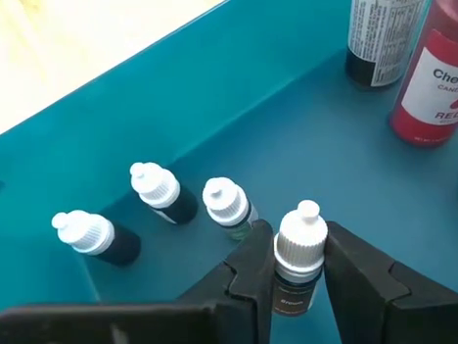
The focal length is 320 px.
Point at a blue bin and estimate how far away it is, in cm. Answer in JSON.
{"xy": [232, 103], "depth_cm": 18.6}
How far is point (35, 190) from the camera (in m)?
0.149
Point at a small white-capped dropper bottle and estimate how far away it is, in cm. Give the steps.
Position in the image: (100, 239)
Edges: (89, 254), (102, 216)
Span in the image = √((102 - 89)² + (254 - 216)²) = 40 px
Physical span ≈ 1.7 cm
Distance from the camera = focal length · physical span / span in the image = 320 · 1.7 / 40 = 13.6 cm
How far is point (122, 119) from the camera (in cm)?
15.1
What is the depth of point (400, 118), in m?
0.165
